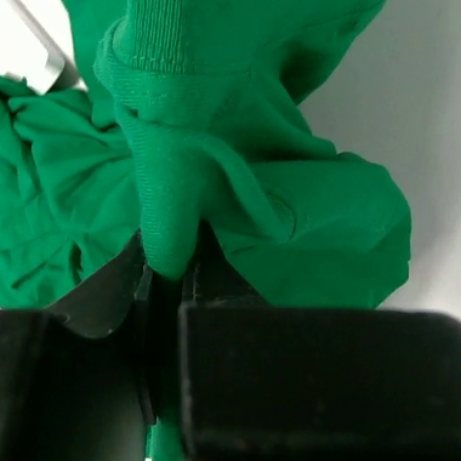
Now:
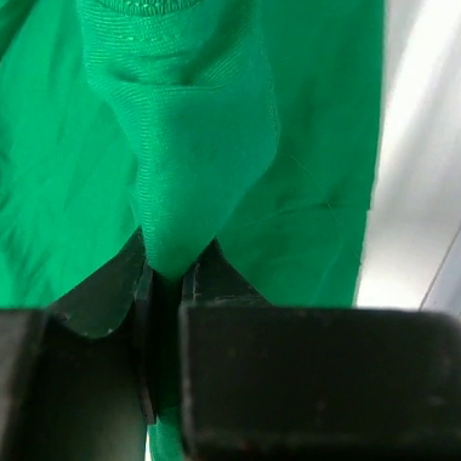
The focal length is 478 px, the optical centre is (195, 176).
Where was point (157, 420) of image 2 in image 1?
on the gripper
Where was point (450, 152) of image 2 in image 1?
out of view
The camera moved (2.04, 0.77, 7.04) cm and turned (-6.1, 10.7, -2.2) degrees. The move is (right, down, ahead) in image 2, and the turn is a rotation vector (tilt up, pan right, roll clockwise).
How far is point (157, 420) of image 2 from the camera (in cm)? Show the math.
In image 1: it moves with the camera, so can't triangulate
Depth: about 9.6 cm
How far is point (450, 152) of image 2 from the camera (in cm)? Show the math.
In image 1: out of view, so can't triangulate
Depth: about 23.6 cm
